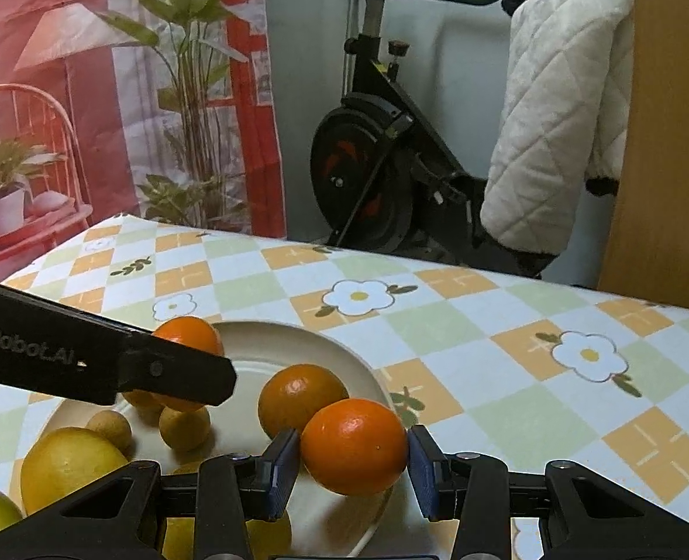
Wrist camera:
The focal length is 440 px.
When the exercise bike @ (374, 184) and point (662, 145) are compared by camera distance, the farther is the exercise bike @ (374, 184).
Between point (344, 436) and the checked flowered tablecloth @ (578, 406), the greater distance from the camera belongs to the checked flowered tablecloth @ (578, 406).
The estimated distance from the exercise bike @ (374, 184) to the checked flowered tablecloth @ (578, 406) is 1.064 m.
